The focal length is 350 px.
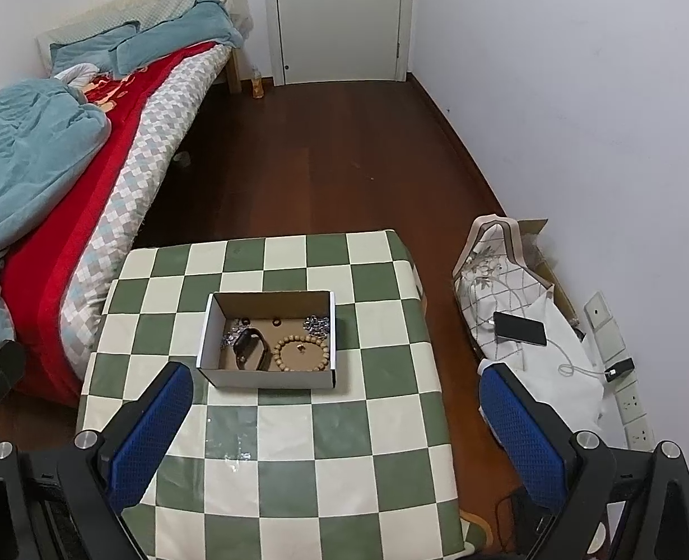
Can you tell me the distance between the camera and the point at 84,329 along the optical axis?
0.519 m

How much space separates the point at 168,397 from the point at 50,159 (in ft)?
3.231

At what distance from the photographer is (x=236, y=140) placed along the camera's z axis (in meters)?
1.702

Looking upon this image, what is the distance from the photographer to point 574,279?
2.775 feet

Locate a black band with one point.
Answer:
(248, 348)

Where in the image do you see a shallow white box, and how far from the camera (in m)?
[270,379], 0.444 m

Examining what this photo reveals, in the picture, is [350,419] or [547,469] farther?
[350,419]

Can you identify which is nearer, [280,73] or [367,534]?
[367,534]

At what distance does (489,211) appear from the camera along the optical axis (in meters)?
1.353

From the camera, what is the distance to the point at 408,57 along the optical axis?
2.050 metres

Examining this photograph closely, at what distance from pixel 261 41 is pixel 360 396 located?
229.6cm

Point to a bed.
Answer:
(29, 178)

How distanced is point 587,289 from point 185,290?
986 millimetres

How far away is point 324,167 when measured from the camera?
5.031ft

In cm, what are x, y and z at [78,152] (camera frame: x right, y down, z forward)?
(-74.4, -35.2, 70.6)

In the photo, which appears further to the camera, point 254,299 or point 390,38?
point 390,38

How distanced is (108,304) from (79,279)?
0.102 metres

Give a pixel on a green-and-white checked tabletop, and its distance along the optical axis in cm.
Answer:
[281,446], 42.5 cm

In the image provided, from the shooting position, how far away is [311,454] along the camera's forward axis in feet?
1.380

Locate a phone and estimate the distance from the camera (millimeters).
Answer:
[519, 328], 803 millimeters

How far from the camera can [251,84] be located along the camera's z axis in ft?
6.848

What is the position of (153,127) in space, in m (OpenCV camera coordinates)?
(-0.622, -0.494, 0.924)
